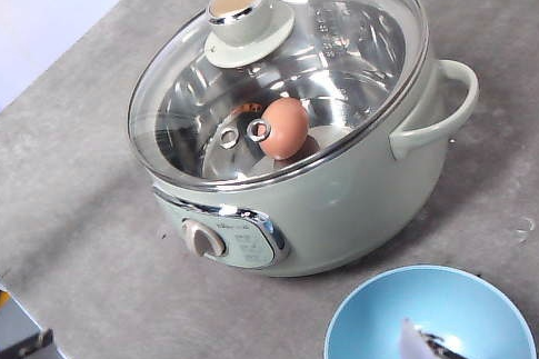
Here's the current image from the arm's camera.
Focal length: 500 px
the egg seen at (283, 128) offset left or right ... 42 mm to the right
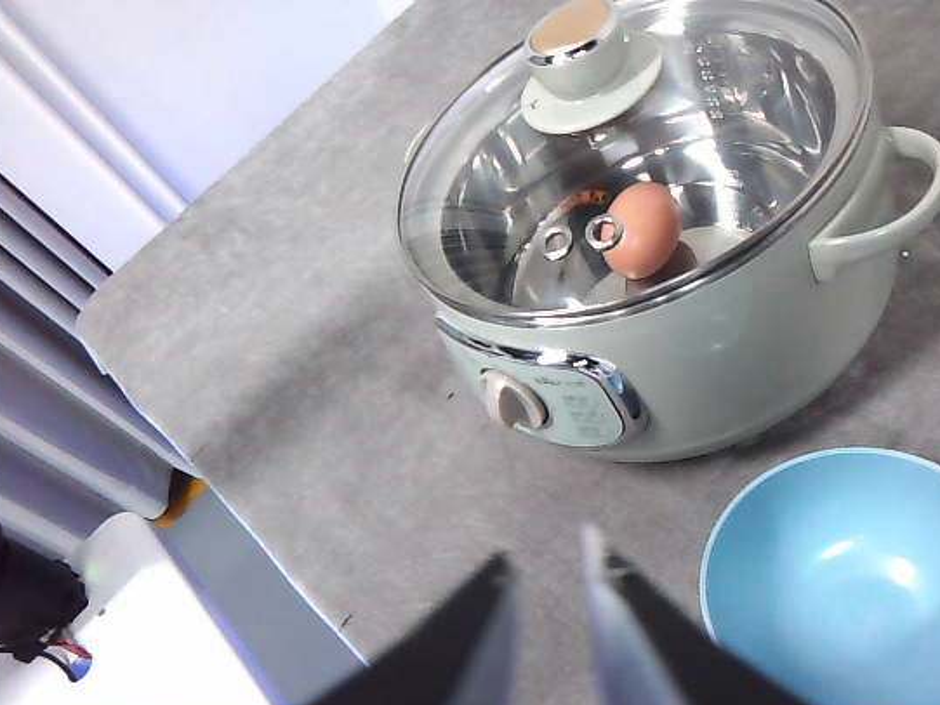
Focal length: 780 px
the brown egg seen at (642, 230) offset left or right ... 45 mm to the right
